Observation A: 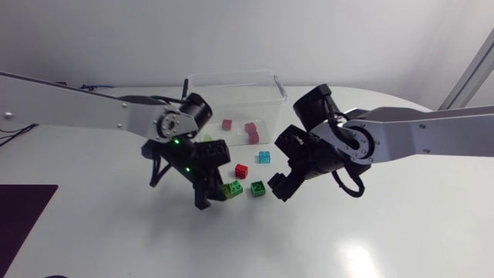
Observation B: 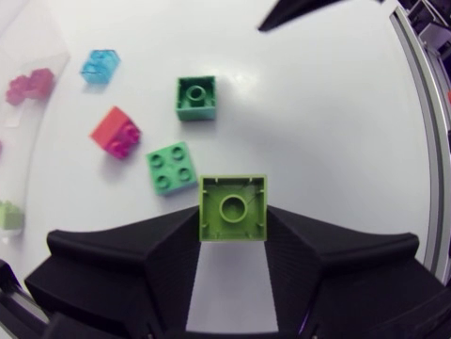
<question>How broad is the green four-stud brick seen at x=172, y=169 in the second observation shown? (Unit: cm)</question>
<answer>3.2cm.</answer>
